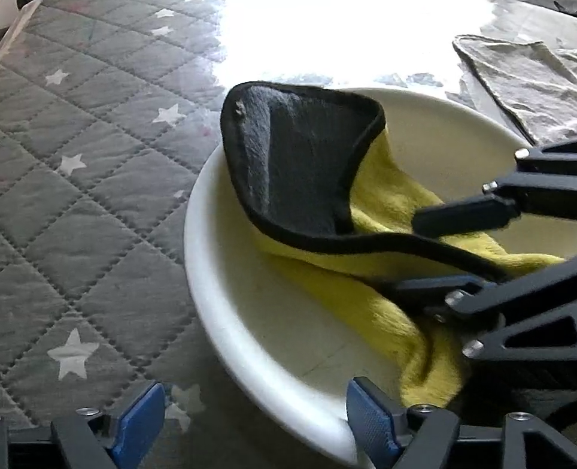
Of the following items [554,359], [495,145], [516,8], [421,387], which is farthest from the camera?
[516,8]

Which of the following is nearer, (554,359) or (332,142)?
(554,359)

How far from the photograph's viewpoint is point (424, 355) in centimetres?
17.5

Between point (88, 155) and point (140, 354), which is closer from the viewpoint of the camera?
point (140, 354)

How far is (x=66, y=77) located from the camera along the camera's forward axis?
33.3 centimetres

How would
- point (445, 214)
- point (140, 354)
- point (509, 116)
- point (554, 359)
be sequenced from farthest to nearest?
1. point (509, 116)
2. point (445, 214)
3. point (140, 354)
4. point (554, 359)

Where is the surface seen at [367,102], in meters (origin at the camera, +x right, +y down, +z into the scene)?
(0.043, -0.072, 0.233)

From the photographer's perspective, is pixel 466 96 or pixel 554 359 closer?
pixel 554 359

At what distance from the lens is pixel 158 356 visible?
0.636 ft

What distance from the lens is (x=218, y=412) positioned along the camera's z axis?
18.1 centimetres

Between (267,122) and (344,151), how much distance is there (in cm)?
4.2

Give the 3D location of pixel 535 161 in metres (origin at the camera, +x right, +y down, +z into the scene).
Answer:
(0.121, -0.038, 0.194)

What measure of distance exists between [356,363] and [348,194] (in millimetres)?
82

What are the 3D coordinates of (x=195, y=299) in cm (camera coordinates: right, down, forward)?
(-3.6, 2.5, 16.9)

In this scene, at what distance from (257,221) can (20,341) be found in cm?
13.4

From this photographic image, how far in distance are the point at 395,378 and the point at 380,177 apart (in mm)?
107

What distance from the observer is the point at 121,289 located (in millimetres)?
214

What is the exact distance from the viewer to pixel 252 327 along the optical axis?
18.2cm

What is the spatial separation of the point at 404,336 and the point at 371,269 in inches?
1.33

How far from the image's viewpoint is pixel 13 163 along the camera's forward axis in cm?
26.6

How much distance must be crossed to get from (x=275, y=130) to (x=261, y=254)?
0.196 feet

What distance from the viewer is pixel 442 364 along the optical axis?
0.542 feet

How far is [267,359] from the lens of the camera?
0.161 m
